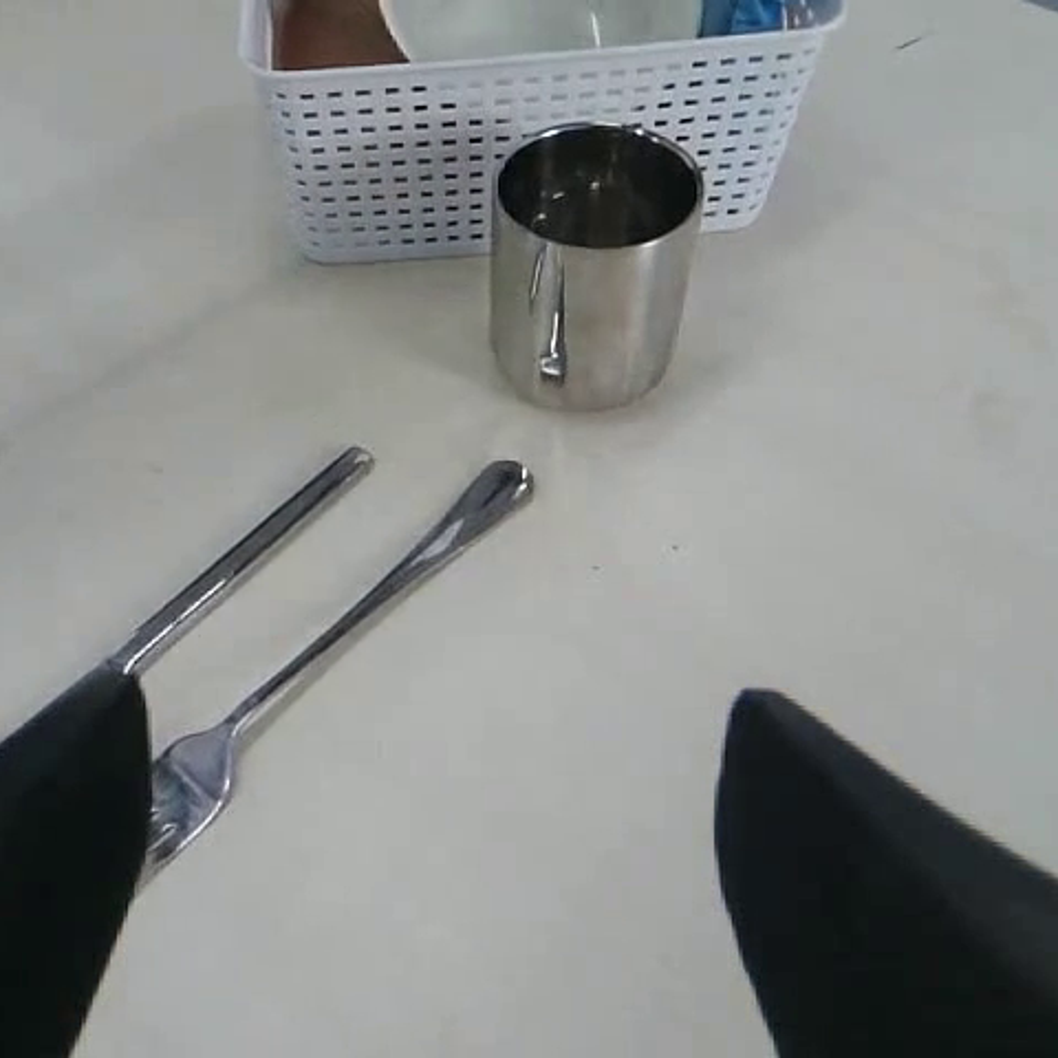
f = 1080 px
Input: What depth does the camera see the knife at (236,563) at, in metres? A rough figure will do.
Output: 0.36 metres.
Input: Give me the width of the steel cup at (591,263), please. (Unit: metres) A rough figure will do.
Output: 0.07 metres.
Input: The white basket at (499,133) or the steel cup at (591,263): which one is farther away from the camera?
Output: The white basket.
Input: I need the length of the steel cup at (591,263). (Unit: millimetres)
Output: 97 millimetres.
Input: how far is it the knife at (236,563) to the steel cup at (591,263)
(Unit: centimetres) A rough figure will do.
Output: 15 centimetres.
